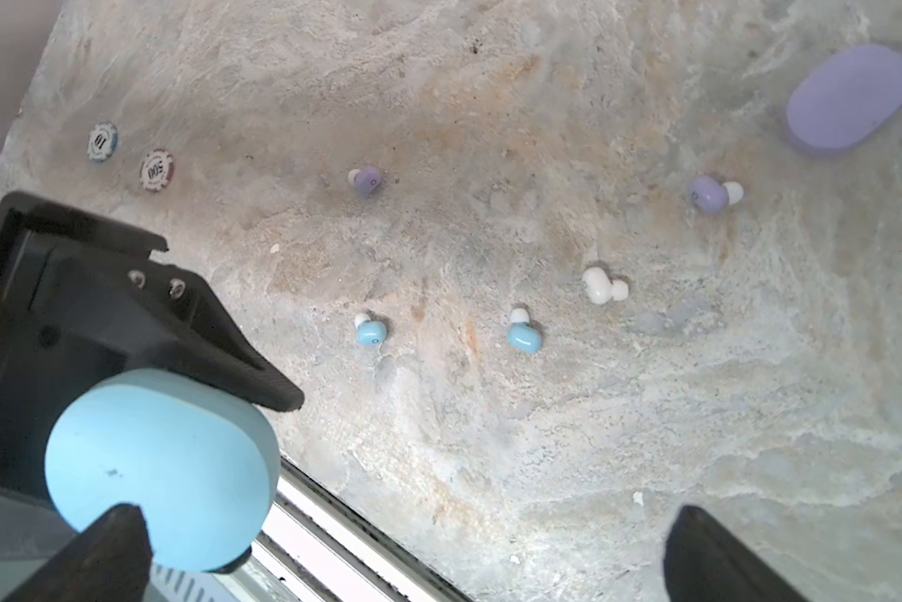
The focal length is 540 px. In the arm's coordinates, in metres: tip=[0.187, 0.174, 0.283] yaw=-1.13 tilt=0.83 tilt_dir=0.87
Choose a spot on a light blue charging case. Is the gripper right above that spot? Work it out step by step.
Light blue charging case: at (160, 443)
Where the gripper would land: (572, 429)
Error right in the picture ≈ -0.072 m
Error up in the picture ≈ 0.012 m (measured parallel to the ground, though from here the point appears below the landing spot)
Picture right, in the arm's axes = (cos(yaw), sin(yaw)) = (cos(-1.13), sin(-1.13)) = (0.427, -0.904)
Picture up, in the arm's axes = (-sin(yaw), cos(yaw)) = (0.904, 0.427)
Move = error right · picture right + error up · picture up = -0.072 · (0.427, -0.904) + 0.012 · (0.904, 0.427) = (-0.020, 0.070) m
Target = tip + move = (0.187, 0.174) + (-0.020, 0.070) = (0.167, 0.244) m
Distance to move = √((-0.020)² + 0.070²) = 0.073 m
Lined up (within 0.02 m)? 0.073 ≥ 0.02, so no
